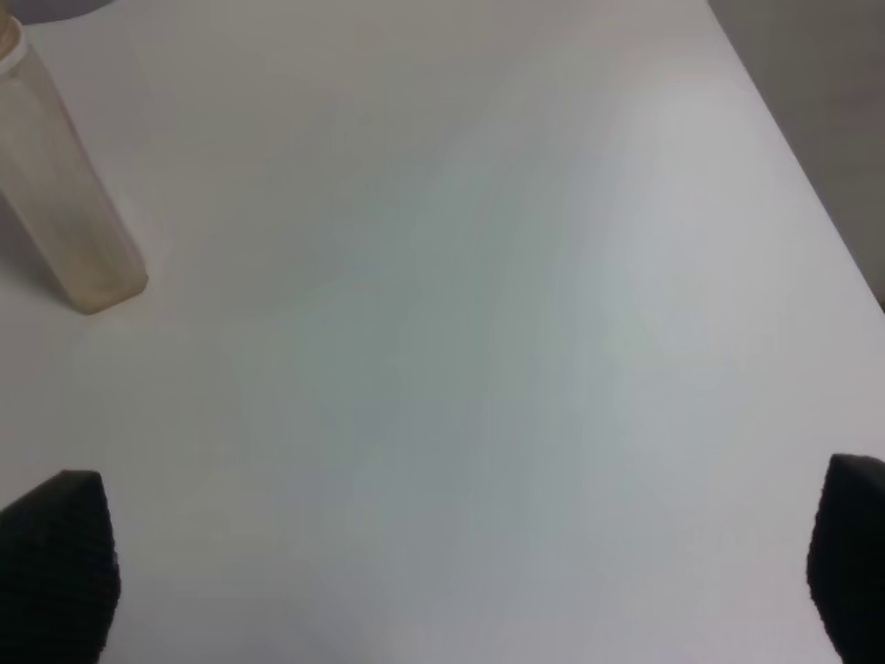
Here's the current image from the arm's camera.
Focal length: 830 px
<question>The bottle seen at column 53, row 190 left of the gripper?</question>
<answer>yes</answer>
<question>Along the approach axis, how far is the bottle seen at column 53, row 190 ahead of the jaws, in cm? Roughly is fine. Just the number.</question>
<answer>34</answer>
